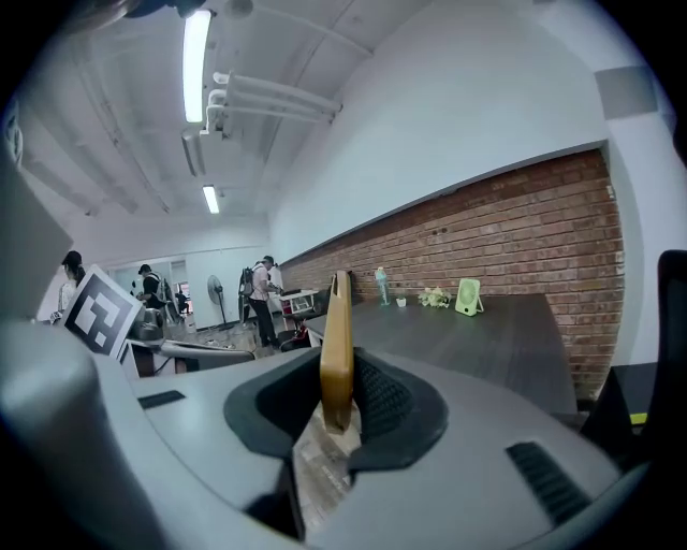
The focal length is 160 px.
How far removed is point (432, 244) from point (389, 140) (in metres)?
0.878

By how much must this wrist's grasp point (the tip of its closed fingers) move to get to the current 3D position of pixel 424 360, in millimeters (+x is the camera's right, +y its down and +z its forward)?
(259, 223, 325)

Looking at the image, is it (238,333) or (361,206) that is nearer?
(361,206)

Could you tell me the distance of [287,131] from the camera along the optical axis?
6.176ft

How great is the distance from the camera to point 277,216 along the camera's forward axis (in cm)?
385.6

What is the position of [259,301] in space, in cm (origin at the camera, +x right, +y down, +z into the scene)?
(-144.8, 53.2, 261.0)

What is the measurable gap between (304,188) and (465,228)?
7.504ft

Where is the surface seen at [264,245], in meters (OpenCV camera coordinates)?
(-2.405, -0.779, 4.685)

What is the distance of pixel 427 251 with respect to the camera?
1.125 metres

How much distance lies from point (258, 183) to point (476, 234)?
393.6cm

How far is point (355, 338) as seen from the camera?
69.1 centimetres

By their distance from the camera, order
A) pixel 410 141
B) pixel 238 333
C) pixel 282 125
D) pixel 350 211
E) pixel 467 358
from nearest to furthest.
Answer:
1. pixel 467 358
2. pixel 410 141
3. pixel 350 211
4. pixel 282 125
5. pixel 238 333

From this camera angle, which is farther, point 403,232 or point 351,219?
point 351,219

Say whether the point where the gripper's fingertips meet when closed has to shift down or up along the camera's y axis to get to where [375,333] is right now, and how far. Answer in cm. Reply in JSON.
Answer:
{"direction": "down", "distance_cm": 23.6}

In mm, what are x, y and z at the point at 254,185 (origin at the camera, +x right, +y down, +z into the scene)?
(-1977, -1927, 3153)

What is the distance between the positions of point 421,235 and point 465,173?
536 millimetres

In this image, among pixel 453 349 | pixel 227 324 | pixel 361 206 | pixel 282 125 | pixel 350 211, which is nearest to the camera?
pixel 453 349

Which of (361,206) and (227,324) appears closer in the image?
(361,206)

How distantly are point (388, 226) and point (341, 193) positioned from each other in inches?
25.27

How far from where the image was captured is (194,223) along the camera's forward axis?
3483 millimetres

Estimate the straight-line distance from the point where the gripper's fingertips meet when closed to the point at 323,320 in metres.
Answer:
0.981

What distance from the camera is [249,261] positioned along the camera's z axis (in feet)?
14.499

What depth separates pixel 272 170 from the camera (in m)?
2.761

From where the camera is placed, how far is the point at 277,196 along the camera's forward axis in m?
3.659

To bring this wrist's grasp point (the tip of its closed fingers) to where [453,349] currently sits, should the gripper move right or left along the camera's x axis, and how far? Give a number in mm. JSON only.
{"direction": "right", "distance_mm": 367}

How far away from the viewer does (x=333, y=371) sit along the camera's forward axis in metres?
0.076

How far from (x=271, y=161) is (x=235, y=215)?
2533 millimetres
